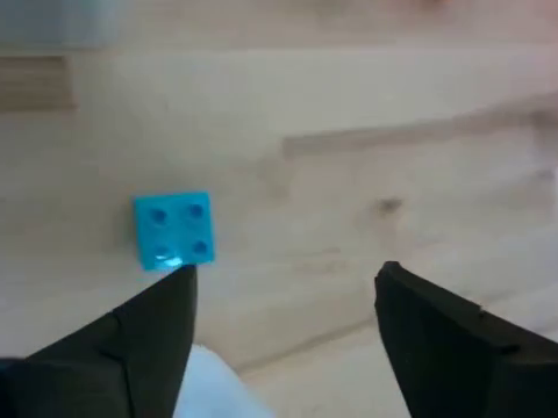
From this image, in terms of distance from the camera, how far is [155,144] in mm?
171

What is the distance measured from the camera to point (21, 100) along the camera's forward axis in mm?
147

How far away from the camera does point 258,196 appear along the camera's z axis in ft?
0.640

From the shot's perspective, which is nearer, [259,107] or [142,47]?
[142,47]

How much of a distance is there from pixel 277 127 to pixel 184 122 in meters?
0.048

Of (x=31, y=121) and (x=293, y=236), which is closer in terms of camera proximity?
(x=31, y=121)

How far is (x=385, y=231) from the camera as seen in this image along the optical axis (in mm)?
232

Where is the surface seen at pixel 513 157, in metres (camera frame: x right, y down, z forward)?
(0.163, -0.036, 0.274)

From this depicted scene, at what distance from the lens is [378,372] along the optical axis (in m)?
0.241

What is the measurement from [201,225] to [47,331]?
0.084 m

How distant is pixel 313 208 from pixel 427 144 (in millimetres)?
88

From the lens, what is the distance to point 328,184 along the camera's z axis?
0.696 feet

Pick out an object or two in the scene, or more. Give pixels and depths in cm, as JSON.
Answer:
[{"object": "blue block", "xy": [174, 228], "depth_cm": 15.7}]

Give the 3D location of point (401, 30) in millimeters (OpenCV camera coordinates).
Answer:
(71, -103, 223)

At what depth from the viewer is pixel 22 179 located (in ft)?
0.490

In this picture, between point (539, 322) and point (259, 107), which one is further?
point (539, 322)

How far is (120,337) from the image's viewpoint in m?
0.062

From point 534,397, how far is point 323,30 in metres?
0.191
